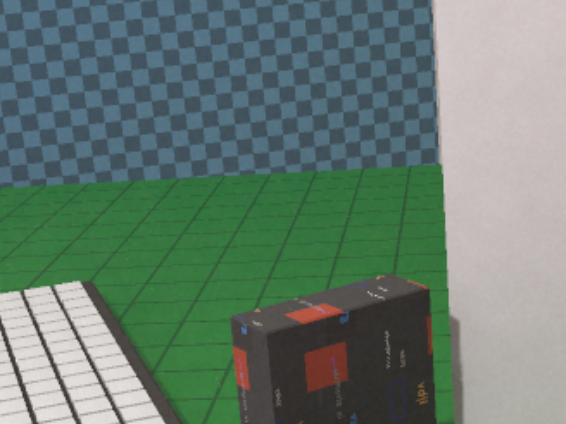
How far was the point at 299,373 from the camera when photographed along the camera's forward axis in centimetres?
50.5

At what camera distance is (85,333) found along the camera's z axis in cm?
73.9

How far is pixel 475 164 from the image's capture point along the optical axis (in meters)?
0.531

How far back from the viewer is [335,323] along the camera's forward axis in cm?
51.0

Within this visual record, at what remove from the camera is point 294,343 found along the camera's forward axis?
1.644 ft
